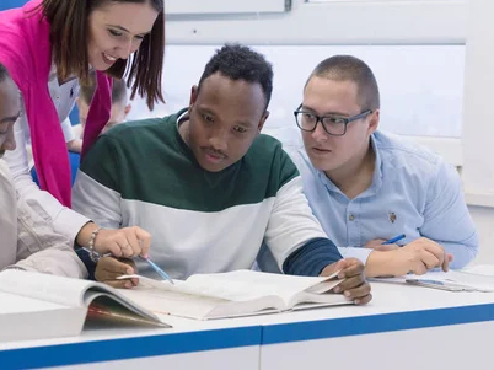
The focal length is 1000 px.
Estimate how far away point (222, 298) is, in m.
1.50
